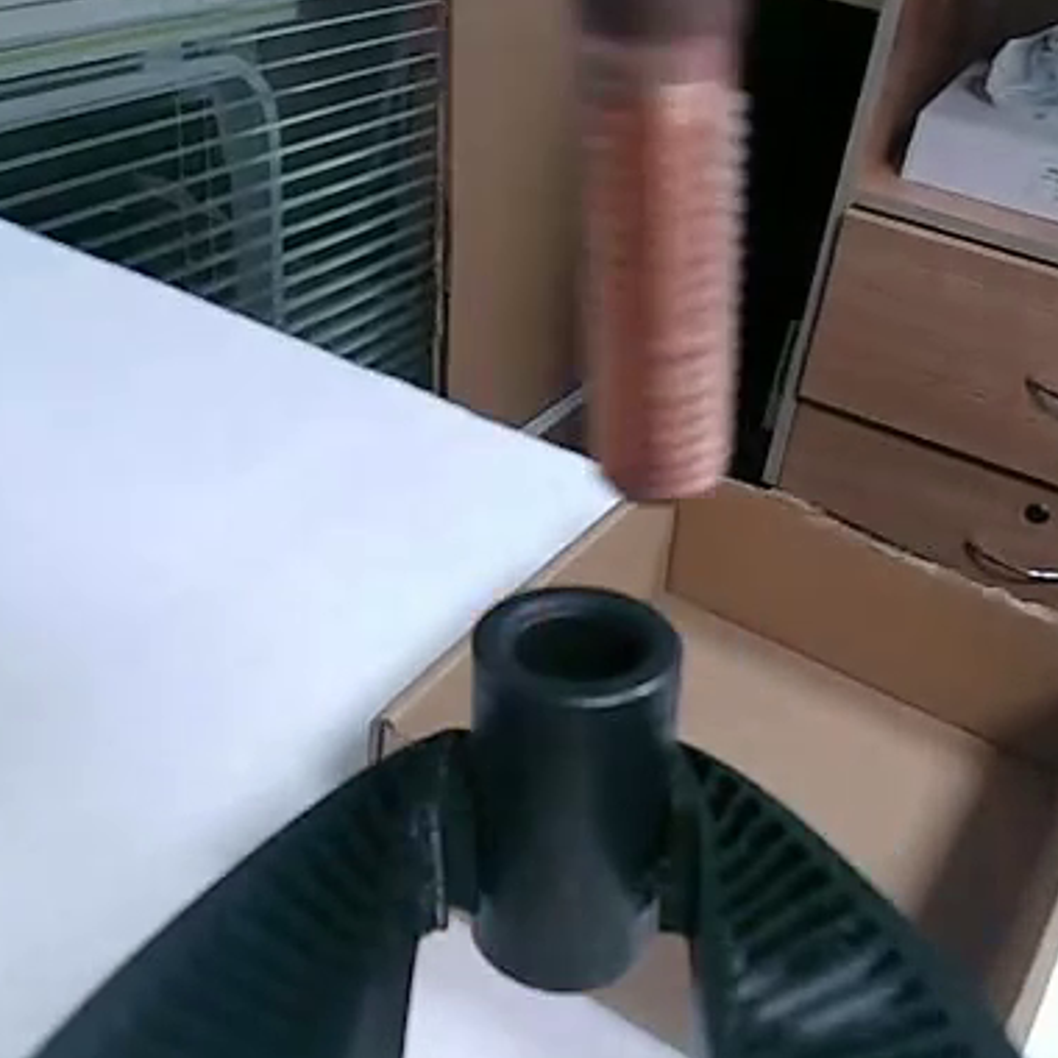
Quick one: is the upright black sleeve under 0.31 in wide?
Nope.
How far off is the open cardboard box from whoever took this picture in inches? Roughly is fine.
15 in.
